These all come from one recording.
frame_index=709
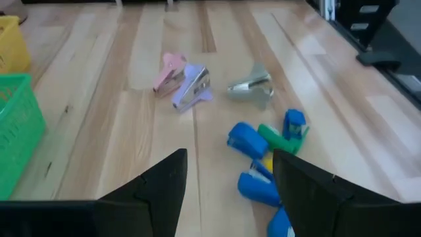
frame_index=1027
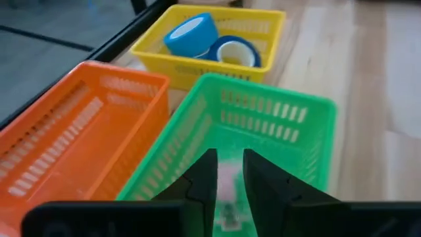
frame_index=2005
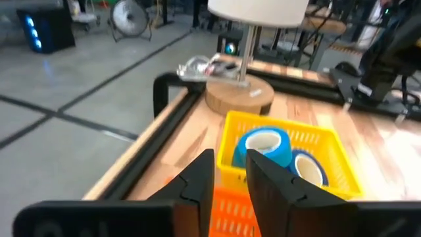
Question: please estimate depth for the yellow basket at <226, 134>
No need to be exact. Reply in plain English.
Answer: I'd say 274 mm.

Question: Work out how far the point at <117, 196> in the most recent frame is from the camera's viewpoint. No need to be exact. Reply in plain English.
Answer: Roughly 229 mm from the viewpoint.

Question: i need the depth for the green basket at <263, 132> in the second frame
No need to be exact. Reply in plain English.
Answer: 208 mm, roughly.

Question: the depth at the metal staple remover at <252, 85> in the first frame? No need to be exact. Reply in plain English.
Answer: 251 mm.

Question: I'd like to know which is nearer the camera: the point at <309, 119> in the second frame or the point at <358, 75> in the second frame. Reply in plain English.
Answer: The point at <309, 119> in the second frame is nearer the lens.

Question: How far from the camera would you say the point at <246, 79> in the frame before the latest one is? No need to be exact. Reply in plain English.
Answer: Approximately 203 mm.

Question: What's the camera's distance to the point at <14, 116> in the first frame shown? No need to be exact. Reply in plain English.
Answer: The depth is 176 mm.

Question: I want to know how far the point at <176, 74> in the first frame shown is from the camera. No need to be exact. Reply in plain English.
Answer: 250 mm, roughly.

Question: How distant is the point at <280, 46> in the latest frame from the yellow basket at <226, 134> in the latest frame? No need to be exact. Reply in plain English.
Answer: roughly 3060 mm

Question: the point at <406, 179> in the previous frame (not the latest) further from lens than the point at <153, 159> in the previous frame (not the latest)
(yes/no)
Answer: yes

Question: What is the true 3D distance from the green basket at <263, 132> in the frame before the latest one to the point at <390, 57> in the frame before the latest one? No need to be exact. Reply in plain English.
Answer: About 206 mm, straight-line.

